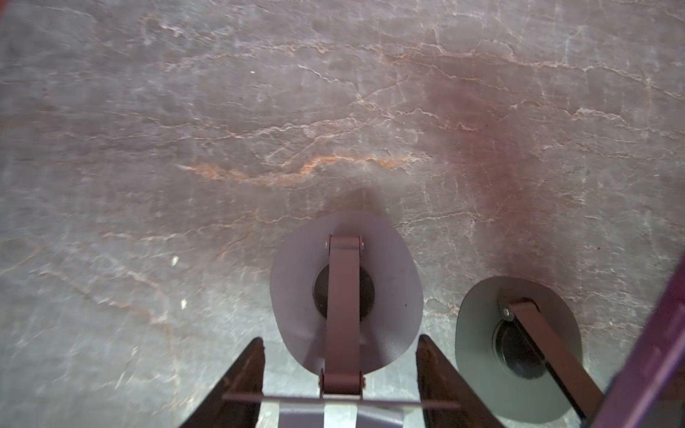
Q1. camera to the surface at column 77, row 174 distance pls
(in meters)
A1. 0.184 meters.

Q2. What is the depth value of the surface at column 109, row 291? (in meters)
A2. I'd say 0.168 meters.

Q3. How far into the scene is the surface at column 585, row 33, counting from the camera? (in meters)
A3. Depth: 0.204 meters.

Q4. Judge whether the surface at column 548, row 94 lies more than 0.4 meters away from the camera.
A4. Nope

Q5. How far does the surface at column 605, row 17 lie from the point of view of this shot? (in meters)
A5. Its depth is about 0.206 meters.

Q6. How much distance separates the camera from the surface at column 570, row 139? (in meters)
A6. Estimated at 0.187 meters.

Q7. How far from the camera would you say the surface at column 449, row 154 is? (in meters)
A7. 0.185 meters or so.

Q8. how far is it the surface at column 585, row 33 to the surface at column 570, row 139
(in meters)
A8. That's roughly 0.095 meters.

